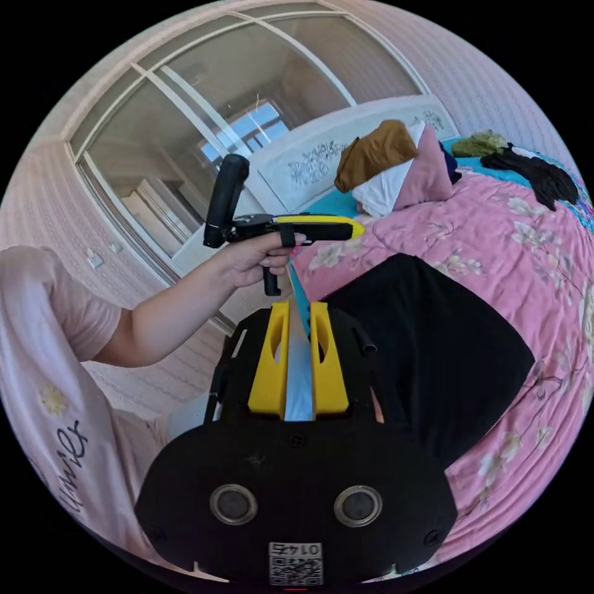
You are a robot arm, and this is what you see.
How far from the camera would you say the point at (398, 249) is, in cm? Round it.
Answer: 46
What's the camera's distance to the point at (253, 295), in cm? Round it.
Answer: 196
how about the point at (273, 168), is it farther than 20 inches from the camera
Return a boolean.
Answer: true
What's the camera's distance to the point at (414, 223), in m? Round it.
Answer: 0.50
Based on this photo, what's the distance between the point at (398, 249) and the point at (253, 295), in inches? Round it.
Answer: 68
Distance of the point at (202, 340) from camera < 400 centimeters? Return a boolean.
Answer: true
